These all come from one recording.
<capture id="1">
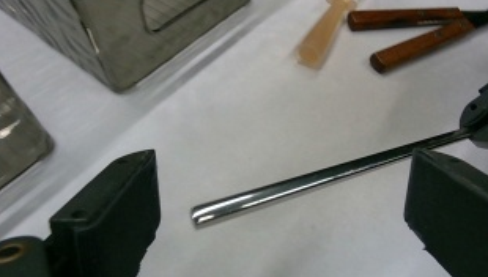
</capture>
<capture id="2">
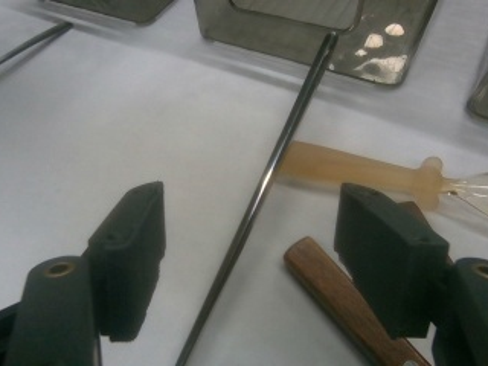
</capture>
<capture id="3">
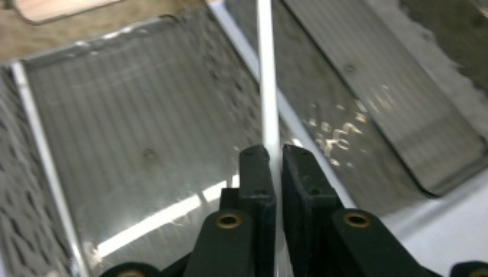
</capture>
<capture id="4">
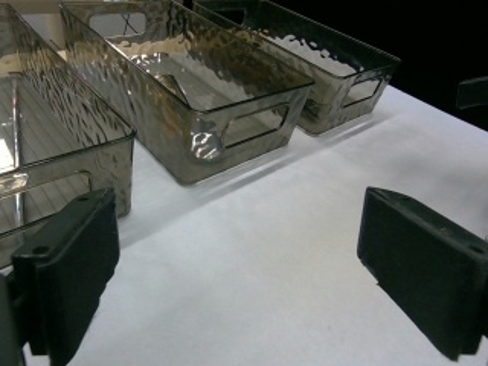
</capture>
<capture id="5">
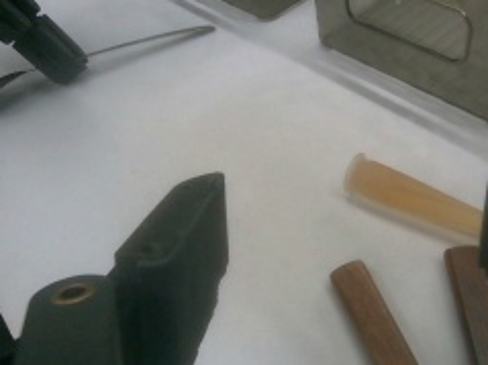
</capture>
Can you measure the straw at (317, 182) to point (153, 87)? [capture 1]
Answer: Around 5.2 inches.
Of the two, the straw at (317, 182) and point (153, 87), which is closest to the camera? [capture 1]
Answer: The straw at (317, 182).
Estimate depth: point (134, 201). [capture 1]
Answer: Around 3.2 inches.
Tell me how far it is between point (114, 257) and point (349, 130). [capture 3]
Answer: Around 7.1 inches.
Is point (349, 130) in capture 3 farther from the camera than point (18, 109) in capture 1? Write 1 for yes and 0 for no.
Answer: 1
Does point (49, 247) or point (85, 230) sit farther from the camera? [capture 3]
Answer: Point (85, 230).
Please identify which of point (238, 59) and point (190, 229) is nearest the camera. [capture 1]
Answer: Point (190, 229).
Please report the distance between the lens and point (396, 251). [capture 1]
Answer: Around 7.1 inches.
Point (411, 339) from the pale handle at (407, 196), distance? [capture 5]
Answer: Around 2.5 inches.
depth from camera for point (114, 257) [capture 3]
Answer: Around 8.2 inches.
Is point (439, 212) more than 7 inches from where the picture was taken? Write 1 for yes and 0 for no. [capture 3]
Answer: 1
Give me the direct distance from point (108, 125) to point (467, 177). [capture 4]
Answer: Around 16.0 inches.
